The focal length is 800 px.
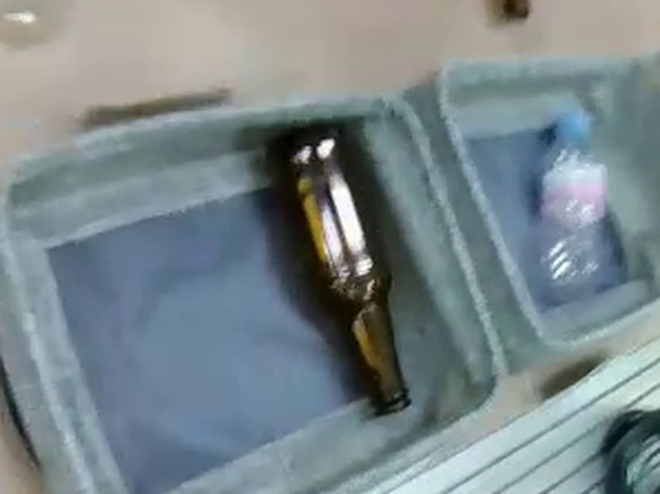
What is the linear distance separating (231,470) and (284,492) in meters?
0.037

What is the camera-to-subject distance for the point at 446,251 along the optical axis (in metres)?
0.533

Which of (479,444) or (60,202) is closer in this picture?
(60,202)

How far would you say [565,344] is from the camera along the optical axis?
52.5 cm

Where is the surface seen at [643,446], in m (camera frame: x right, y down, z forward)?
(0.375, 0.237, 0.892)

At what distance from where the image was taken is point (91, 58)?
50.2 centimetres

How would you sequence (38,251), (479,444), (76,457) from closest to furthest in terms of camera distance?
1. (76,457)
2. (38,251)
3. (479,444)

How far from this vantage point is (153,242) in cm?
48.7

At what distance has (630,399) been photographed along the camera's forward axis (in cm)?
92.5

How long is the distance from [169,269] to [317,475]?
0.160 metres

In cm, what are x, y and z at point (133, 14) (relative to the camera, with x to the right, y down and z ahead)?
(-13.6, -15.9, 52.7)

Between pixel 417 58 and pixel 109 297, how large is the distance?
34.2 centimetres

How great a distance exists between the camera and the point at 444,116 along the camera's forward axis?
1.776 ft

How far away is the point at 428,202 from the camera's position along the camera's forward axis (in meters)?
0.537

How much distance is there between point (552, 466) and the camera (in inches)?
32.41

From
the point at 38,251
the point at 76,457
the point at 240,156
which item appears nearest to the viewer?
the point at 76,457

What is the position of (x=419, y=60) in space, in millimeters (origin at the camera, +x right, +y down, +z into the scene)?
(72, -158, 664)

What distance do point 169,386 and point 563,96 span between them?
0.476 meters

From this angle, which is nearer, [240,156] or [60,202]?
[60,202]

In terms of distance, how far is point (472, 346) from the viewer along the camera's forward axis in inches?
20.94

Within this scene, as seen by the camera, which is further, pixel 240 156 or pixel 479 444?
pixel 479 444

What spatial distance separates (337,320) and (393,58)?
23.9 cm

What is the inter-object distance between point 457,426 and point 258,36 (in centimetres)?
31.2
